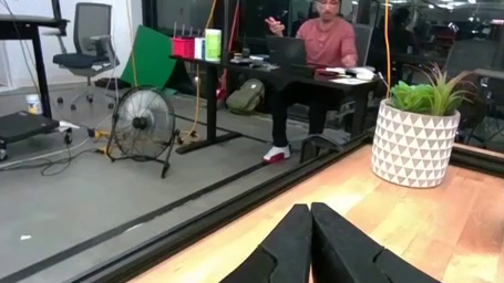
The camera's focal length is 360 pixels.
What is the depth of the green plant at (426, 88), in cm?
58.1
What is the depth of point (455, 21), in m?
3.067
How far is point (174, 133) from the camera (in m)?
2.529
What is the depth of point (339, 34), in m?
2.319
